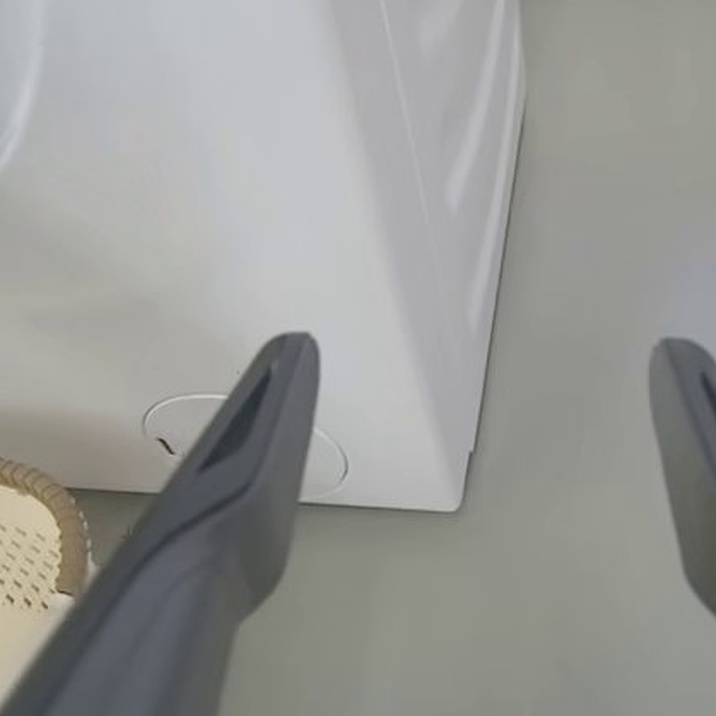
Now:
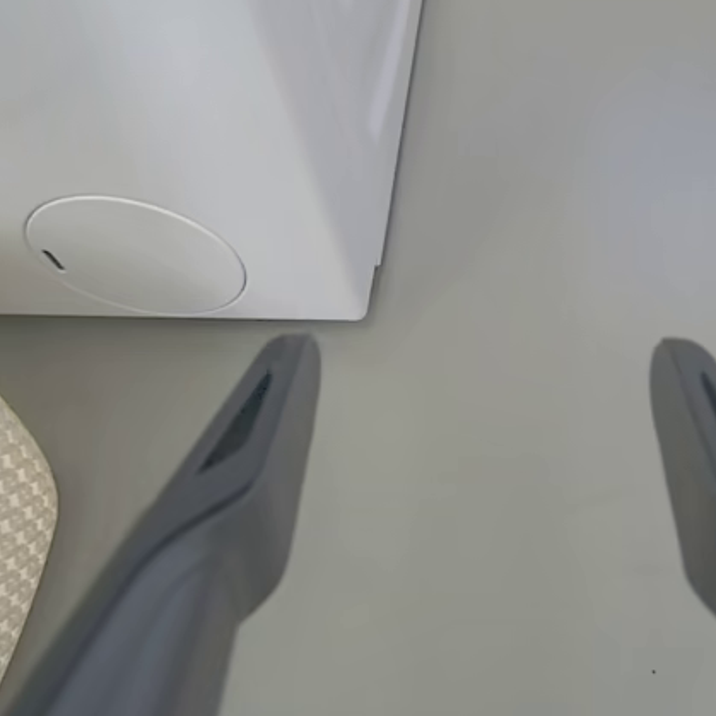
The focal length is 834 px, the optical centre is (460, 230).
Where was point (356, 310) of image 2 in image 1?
[450, 500]
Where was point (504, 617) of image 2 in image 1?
out of view
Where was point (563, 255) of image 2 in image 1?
[656, 450]
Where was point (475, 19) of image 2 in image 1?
[564, 204]
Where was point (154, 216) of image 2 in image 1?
hidden
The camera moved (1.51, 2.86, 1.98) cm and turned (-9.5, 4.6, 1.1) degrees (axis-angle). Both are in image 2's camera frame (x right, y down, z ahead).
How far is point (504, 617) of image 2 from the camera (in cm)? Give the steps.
Match in image 1: out of view, so can't triangulate
Estimated depth ~ 36.6 cm
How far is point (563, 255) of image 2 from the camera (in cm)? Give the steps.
Match in image 1: (656, 450)
Lens distortion: small
Without the rotation = (656, 450) rotated by (9.5, -4.6, -1.1) degrees = (585, 302)
Shift in y = 302 - 255 = 47 px
Pixels from centre = 302 - 230 = 72 px
Depth = (focal length * move down - pixels from centre * move ahead) / shift = (834 * 2.86 - 72 * 1.98) / 47 = (2385.24 - 142.56) / 47 = 2242.68 / 47 = 47.7 cm
